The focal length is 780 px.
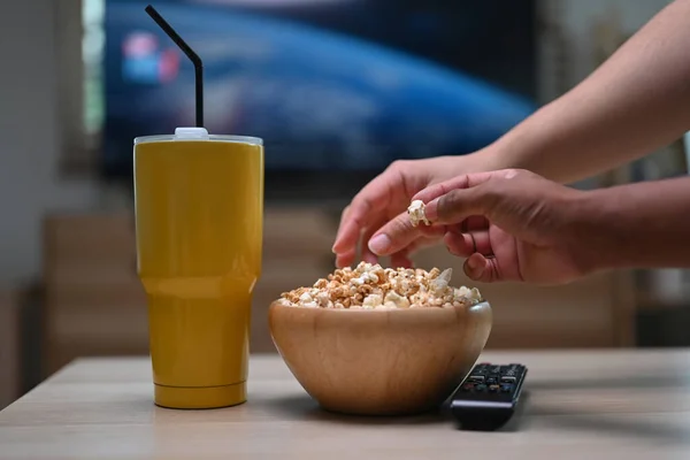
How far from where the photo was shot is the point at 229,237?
73 centimetres

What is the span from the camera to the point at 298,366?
0.70 m

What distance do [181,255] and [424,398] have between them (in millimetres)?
255

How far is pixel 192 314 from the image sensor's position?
0.73 meters

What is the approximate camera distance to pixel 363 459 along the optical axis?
54cm

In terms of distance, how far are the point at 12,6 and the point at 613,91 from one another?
2.17 metres

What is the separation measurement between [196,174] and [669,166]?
2108mm

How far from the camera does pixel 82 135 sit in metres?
2.46

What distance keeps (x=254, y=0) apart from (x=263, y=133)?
412 mm

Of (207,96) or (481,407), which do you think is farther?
(207,96)

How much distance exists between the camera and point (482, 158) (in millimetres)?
1060

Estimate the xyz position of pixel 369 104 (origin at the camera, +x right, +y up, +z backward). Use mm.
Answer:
(78, 396, -2465)

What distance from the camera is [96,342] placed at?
7.18ft

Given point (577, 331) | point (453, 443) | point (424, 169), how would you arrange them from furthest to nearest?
point (577, 331)
point (424, 169)
point (453, 443)

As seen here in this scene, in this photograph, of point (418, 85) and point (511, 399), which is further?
point (418, 85)

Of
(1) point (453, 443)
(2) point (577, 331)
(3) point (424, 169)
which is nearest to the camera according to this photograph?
(1) point (453, 443)

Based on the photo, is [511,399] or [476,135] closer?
[511,399]

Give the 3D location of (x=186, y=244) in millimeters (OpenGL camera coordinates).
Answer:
(-145, -13, -721)

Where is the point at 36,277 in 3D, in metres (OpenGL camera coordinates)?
(-0.99, -0.15, -2.52)

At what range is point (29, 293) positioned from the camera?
7.63 ft

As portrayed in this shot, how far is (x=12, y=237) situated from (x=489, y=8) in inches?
66.5

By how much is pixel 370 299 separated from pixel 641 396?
30 centimetres

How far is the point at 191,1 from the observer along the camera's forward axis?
7.91ft
